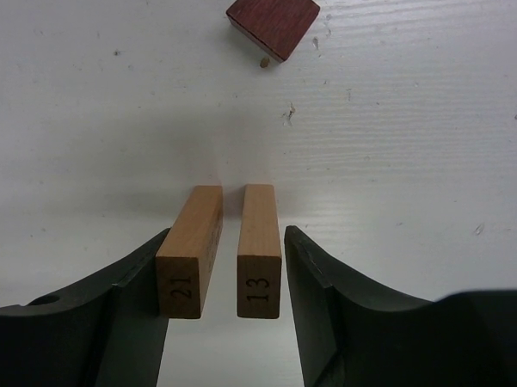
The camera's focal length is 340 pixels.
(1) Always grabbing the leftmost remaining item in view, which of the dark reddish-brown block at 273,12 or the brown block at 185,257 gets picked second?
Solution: the dark reddish-brown block
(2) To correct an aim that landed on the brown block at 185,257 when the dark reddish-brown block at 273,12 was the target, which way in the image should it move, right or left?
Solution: right
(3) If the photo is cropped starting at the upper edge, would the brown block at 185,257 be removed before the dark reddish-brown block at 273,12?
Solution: no
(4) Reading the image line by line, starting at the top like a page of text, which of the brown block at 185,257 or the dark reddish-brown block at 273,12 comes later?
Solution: the brown block
